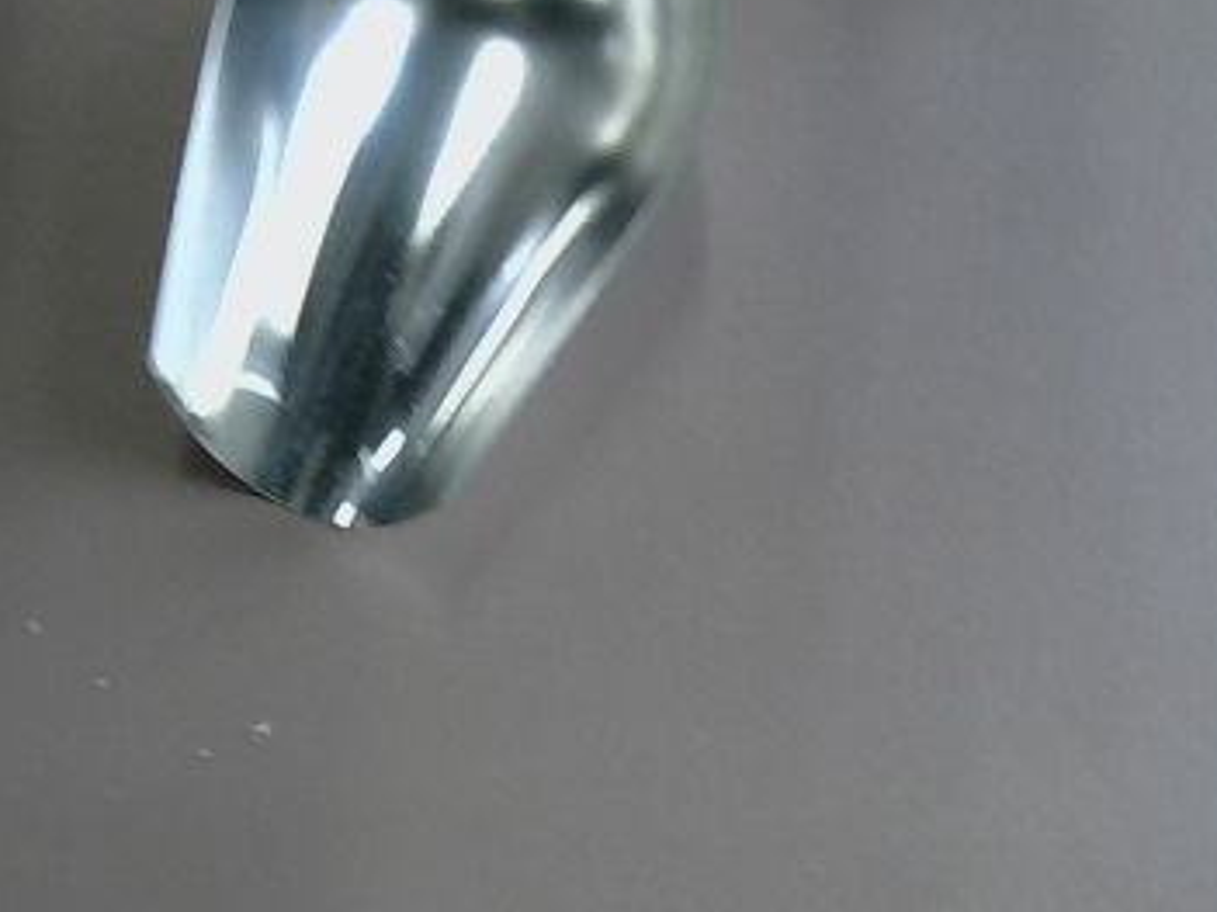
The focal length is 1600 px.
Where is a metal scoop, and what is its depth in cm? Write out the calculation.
Pixel: (459, 32)
Edge pixels: (192, 120), (644, 211)
Apparent span = √((644 - 192)² + (211 - 120)²) = 461 px
Actual span ≈ 9.1 cm
Distance = focal length × actual span / apparent span = 1600 × 9.1 / 461 = 31.6 cm
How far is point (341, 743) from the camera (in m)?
0.338
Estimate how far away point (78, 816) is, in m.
0.336
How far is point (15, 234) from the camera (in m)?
0.345
